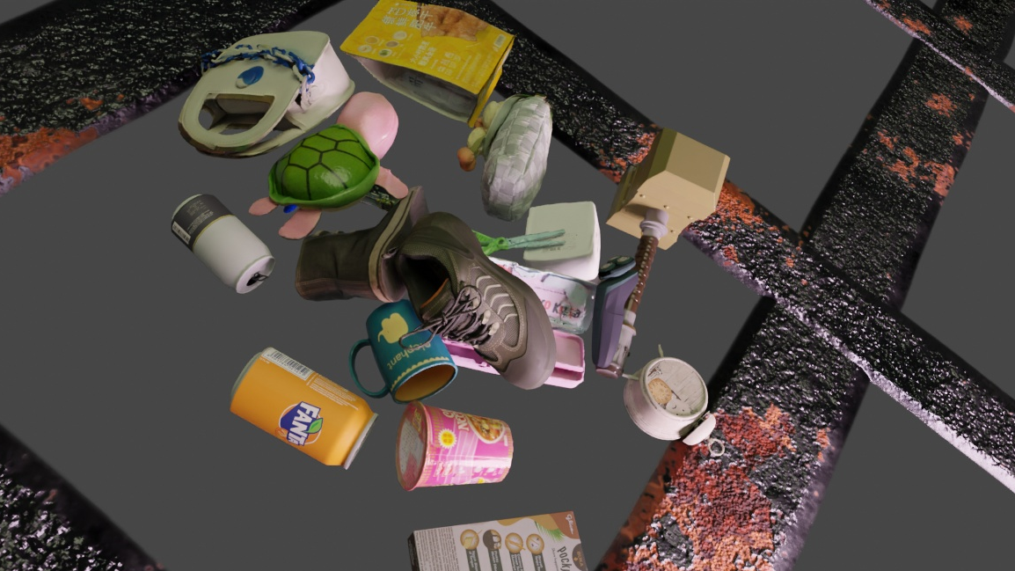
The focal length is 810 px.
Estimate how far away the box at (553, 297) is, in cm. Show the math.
Endpoints: (444, 340), (585, 371)
Physical span ≈ 18.2 cm
Apparent span = √((585 - 444)² + (371 - 340)²) = 144 px
Distance from the camera = focal length × physical span / apparent span = 810 × 18.2 / 144 = 102.4 cm
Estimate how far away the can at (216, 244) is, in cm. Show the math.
Endpoints: (181, 203), (263, 282)
Physical span ≈ 13.3 cm
Apparent span = √((263 - 181)² + (282 - 203)²) = 114 px
Distance from the camera = focal length × physical span / apparent span = 810 × 13.3 / 114 = 94.5 cm
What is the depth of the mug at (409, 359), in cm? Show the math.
Endpoints: (370, 313), (439, 392)
Physical span ≈ 12.2 cm
Apparent span = √((439 - 370)² + (392 - 313)²) = 105 px
Distance from the camera = focal length × physical span / apparent span = 810 × 12.2 / 105 = 94.1 cm
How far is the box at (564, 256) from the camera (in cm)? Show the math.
Endpoints: (581, 201), (581, 280)
Physical span ≈ 10.7 cm
Apparent span = 280 - 201 = 79 px
Distance from the camera = focal length × physical span / apparent span = 810 × 10.7 / 79 = 109.7 cm
